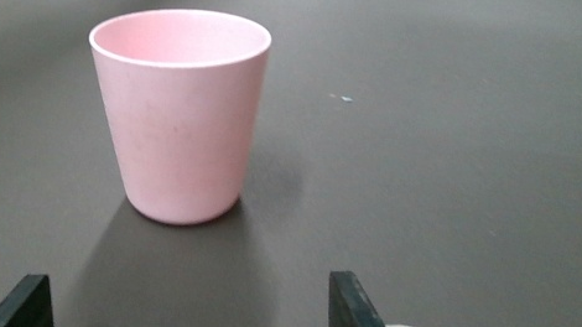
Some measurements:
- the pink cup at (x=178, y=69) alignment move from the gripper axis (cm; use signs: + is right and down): [-1, -8]
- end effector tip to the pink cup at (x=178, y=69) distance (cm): 8
